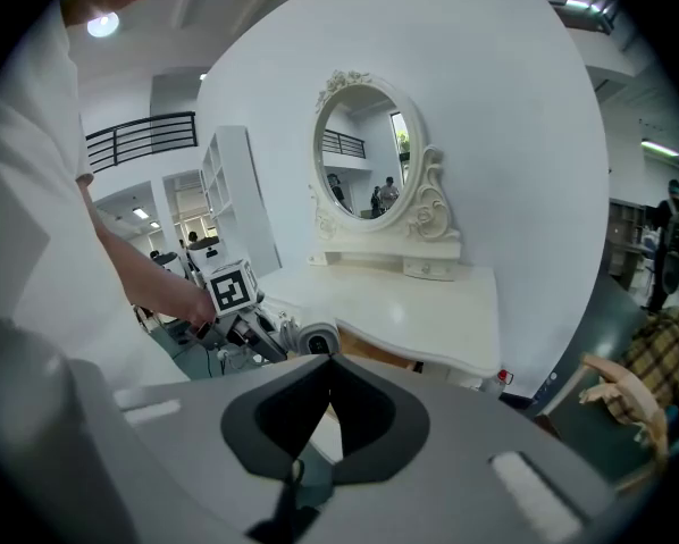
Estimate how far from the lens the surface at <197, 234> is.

147 inches

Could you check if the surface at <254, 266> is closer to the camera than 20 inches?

no

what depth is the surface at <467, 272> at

21 inches

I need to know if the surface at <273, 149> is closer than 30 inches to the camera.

no

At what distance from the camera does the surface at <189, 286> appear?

9 inches

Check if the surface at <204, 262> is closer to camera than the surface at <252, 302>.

no

